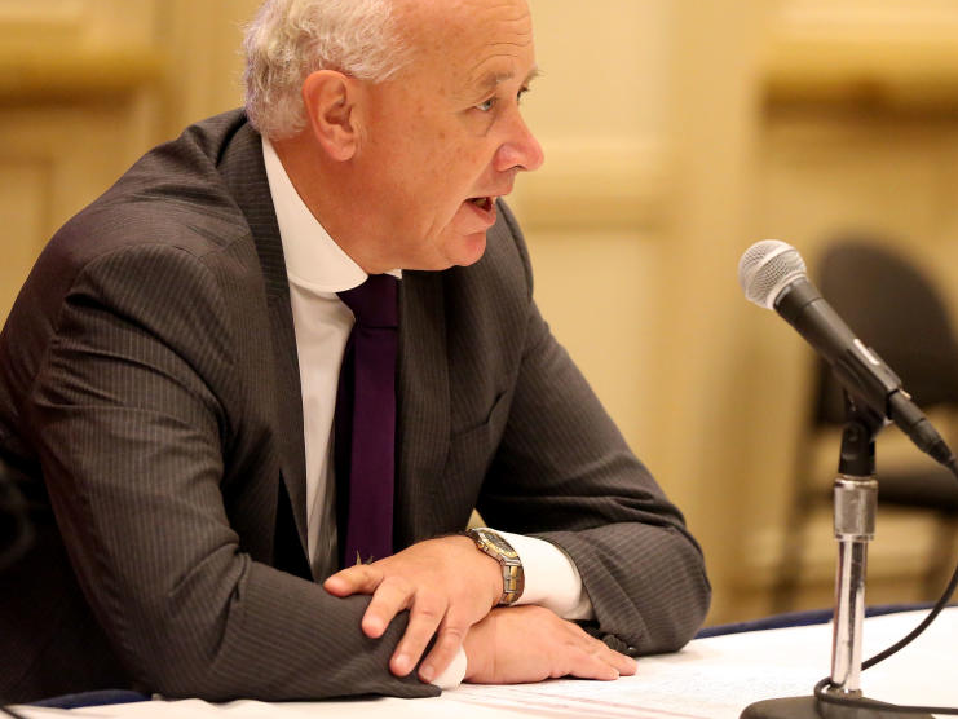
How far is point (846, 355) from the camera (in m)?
5.13
